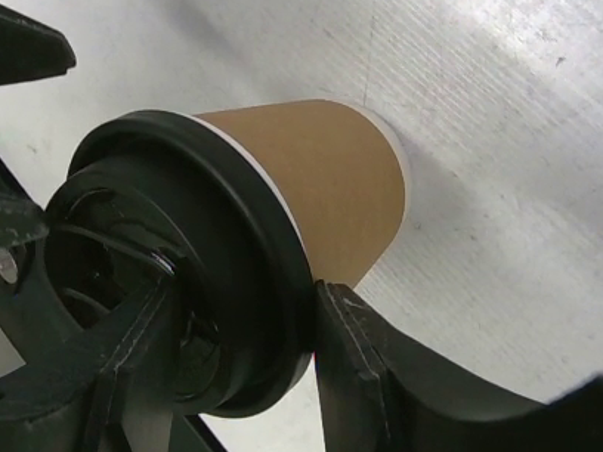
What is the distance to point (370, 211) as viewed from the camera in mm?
176

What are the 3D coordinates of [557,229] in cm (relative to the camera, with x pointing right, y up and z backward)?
(8.1, -0.1, -19.3)

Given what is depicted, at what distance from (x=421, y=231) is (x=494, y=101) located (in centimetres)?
5.4

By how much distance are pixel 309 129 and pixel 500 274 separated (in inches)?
3.49

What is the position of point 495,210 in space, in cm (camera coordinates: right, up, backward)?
(6.5, 0.5, -20.2)

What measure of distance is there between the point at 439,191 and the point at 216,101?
0.105m

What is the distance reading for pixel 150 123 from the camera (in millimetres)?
141

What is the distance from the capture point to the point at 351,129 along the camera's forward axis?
0.621 feet

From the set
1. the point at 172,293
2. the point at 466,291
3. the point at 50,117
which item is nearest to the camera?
the point at 172,293

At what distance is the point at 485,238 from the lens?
0.207m

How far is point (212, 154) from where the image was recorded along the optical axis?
0.134 metres

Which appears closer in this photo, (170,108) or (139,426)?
(139,426)

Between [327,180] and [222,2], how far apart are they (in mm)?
116

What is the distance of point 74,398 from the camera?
0.070 metres

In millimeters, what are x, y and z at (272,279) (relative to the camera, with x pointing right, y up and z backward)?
(-7, -12, -132)

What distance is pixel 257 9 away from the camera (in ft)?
0.739

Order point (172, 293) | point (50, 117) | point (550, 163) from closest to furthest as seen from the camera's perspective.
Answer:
point (172, 293), point (550, 163), point (50, 117)

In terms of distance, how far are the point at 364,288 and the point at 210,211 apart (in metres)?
0.126

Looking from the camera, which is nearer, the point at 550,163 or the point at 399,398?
the point at 399,398

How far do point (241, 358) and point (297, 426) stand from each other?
178 millimetres

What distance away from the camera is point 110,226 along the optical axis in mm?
144

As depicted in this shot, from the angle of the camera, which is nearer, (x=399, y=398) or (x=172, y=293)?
(x=399, y=398)

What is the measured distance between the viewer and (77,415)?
2.57 inches
